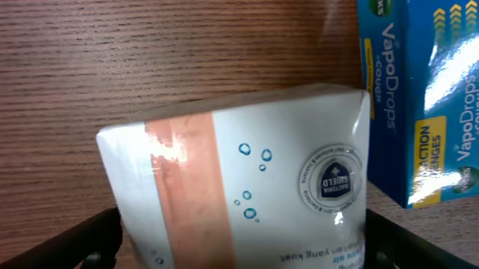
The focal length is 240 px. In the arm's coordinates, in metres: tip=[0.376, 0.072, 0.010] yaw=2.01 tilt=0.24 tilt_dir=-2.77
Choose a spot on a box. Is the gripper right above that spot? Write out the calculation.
Box: pixel (236, 178)
Spot straight below the gripper: (238, 221)
Gap right in the image ~ -0.001 m
Gap up in the image ~ 0.026 m
Image right, in the arm's axes = (cos(yaw), sin(yaw)) = (cos(2.01), sin(2.01)) = (-0.425, 0.905)
Image up, in the arm's axes = (-sin(yaw), cos(yaw)) = (-0.905, -0.425)
Move = gap right * image right + gap up * image up = -0.001 * (-0.425, 0.905) + 0.026 * (-0.905, -0.425) = (-0.023, -0.012) m
Goal = tip + move = (0.376, 0.072) + (-0.023, -0.012) = (0.353, 0.060) m
Distance to move = sqrt((-0.023)**2 + (-0.012)**2) = 0.026 m
Lined up (within 0.02 m)? 0.026 >= 0.02, so no
